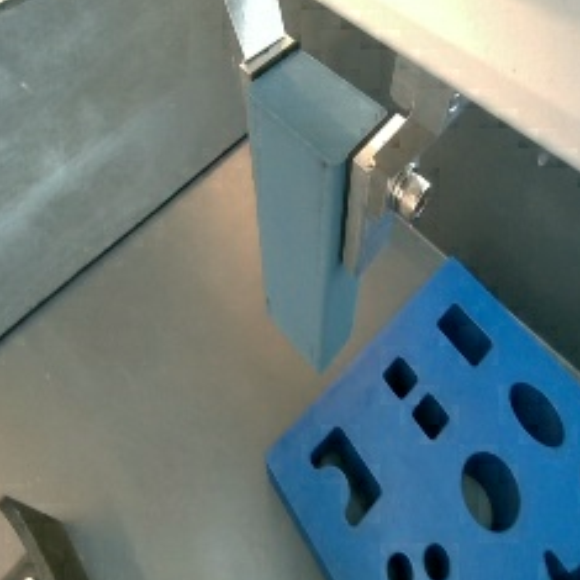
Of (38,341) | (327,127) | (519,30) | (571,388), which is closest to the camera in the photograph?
(519,30)

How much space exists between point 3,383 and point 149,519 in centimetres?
18.8

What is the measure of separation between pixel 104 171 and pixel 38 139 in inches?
2.67

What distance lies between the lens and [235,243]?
1.470 feet

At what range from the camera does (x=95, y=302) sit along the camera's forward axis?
41.8cm

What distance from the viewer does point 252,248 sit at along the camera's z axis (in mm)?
445

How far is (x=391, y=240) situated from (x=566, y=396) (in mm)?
204

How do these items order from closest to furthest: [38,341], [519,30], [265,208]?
1. [519,30]
2. [265,208]
3. [38,341]

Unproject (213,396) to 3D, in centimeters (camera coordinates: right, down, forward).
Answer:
(-7.3, 7.6, 37.0)

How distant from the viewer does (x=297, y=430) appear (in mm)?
304

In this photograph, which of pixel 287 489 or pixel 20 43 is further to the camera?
pixel 20 43

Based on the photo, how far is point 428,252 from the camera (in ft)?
1.43

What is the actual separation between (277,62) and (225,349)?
292 mm

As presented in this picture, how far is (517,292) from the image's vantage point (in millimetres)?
390

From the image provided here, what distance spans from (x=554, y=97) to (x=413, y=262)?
376mm

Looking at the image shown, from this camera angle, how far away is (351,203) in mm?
116

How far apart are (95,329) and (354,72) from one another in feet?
1.16

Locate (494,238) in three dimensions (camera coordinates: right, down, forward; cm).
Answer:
(21.0, -4.0, 38.9)

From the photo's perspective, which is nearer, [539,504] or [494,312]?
[539,504]

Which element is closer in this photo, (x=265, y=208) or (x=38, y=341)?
(x=265, y=208)

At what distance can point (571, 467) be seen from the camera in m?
0.29

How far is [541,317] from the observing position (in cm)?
38.0

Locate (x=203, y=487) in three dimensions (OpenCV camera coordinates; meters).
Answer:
(-0.075, 0.129, 0.336)
